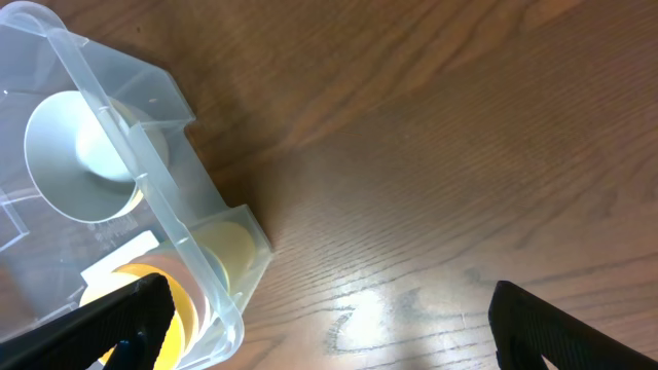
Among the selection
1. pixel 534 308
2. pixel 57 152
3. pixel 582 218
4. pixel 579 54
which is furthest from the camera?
pixel 57 152

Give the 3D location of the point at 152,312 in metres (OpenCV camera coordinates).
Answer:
(-0.047, 0.035, 0.091)

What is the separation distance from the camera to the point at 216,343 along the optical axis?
0.231 m

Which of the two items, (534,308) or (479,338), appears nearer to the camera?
(534,308)

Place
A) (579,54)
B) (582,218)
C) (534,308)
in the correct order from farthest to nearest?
(582,218)
(579,54)
(534,308)

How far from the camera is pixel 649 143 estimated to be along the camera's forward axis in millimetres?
278

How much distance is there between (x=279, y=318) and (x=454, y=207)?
0.735ft

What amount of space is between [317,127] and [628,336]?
35.1cm

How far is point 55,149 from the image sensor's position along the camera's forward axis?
1.056ft

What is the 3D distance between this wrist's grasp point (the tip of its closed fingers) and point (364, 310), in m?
0.279

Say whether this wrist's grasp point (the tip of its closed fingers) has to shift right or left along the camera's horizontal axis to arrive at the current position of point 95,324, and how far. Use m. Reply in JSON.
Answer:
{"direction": "left", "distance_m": 0.050}

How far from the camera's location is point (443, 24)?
0.949ft

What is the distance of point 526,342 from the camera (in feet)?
0.253

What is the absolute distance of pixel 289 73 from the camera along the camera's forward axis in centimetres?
32.1

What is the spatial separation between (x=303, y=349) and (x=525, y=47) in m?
0.372

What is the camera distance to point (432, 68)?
29.8 centimetres

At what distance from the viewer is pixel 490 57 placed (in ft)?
0.943

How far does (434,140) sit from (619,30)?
16.6 cm

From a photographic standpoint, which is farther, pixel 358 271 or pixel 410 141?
pixel 358 271

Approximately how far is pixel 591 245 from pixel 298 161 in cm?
28.2

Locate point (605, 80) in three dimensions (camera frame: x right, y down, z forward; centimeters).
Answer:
(23.3, -8.6, 27.5)

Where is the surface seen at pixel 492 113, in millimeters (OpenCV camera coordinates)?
(149, -62, 295)

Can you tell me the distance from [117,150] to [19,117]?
0.854ft

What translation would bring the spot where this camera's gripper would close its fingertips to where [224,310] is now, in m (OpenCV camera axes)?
(-0.070, 0.053, 0.135)

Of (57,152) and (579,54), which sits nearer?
(579,54)

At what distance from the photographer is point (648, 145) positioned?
0.912ft

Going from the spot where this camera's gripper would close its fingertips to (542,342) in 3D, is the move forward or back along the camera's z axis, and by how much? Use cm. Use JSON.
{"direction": "back", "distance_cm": 2.4}
